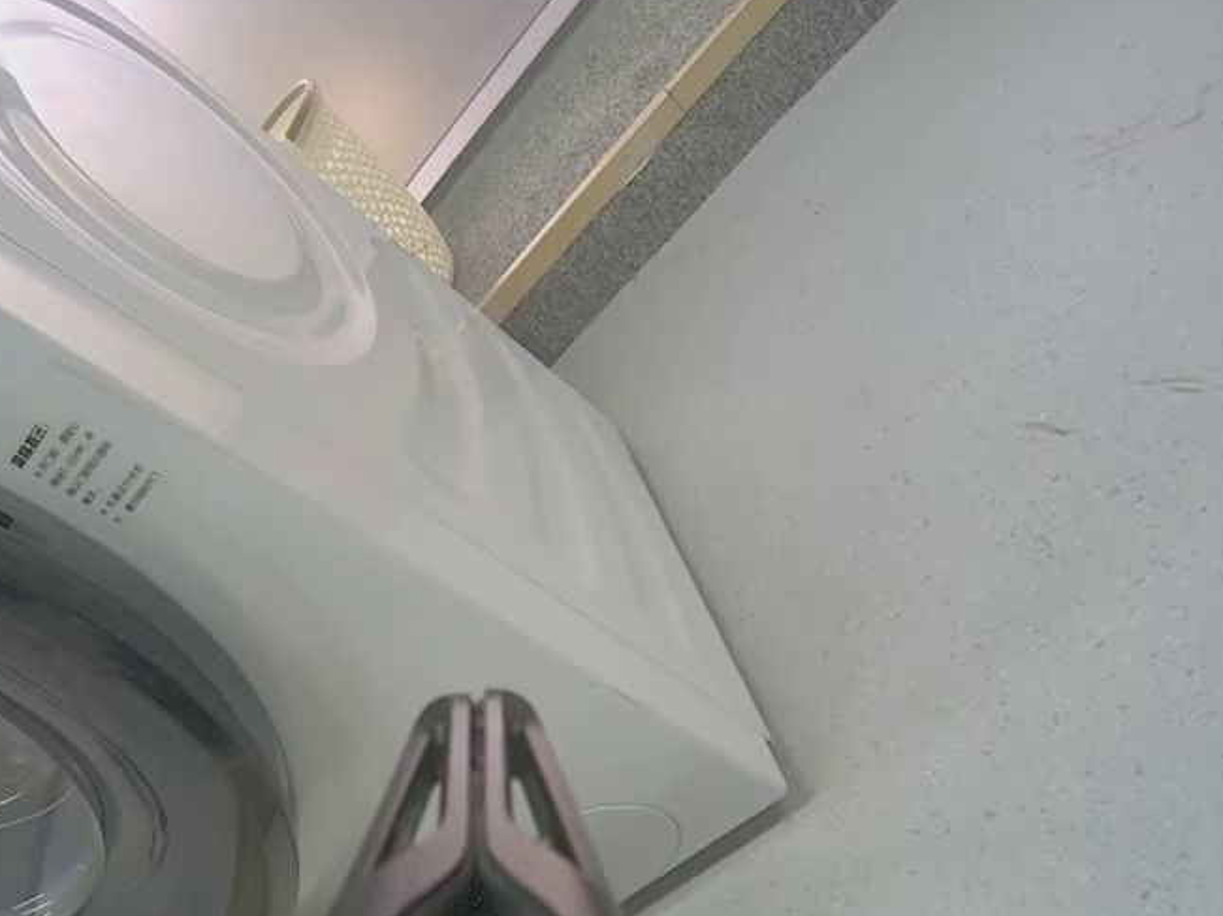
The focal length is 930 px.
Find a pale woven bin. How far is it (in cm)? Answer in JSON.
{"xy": [320, 126], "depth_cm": 97.0}
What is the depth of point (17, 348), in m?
0.329
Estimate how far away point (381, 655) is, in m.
0.446
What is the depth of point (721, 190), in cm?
98.5
